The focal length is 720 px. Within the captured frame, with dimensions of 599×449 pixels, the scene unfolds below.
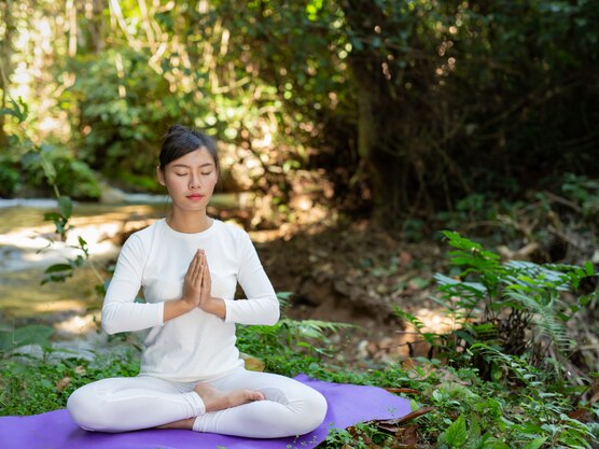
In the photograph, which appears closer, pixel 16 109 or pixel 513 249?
pixel 16 109

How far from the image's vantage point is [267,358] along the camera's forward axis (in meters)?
3.56

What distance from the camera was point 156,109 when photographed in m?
10.5

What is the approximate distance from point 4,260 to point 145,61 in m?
2.50

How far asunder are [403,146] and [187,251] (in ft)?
14.8

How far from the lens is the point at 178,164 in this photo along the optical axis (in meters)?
2.74

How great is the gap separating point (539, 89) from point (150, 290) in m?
5.36

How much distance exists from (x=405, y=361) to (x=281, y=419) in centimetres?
116

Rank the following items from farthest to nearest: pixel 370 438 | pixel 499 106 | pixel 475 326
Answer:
pixel 499 106 > pixel 475 326 > pixel 370 438

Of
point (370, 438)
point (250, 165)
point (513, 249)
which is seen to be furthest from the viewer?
point (250, 165)

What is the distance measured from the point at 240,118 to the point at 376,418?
4857 millimetres

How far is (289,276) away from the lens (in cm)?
637

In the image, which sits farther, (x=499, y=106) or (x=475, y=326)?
(x=499, y=106)

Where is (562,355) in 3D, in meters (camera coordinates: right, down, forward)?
(1.37, 0.68, 3.78)

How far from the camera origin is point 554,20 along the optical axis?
6604mm

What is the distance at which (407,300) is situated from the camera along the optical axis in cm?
562

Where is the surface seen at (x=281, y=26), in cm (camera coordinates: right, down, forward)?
(-15, -164, 599)

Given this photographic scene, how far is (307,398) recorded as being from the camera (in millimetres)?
2672

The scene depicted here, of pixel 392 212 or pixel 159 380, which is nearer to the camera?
pixel 159 380

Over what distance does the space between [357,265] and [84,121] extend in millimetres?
8134

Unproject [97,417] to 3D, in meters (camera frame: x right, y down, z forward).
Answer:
(-0.72, 0.68, 2.56)

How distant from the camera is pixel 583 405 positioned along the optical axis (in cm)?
331

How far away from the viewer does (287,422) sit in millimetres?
2646
